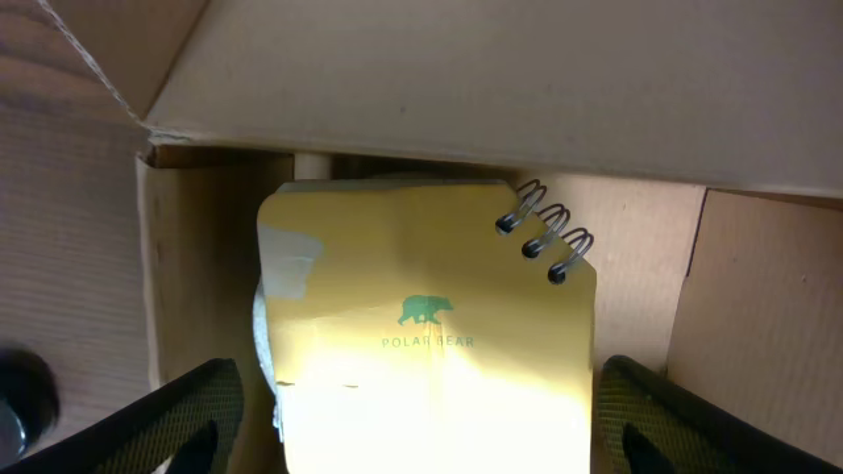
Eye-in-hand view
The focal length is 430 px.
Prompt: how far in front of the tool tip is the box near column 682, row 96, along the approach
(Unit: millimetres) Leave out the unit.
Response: 36

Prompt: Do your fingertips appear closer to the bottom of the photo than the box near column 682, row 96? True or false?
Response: True

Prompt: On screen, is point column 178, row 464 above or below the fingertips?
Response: Below

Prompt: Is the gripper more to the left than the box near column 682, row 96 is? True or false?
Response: True

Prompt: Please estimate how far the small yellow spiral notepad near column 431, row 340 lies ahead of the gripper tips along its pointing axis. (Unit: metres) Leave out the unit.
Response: 0.011

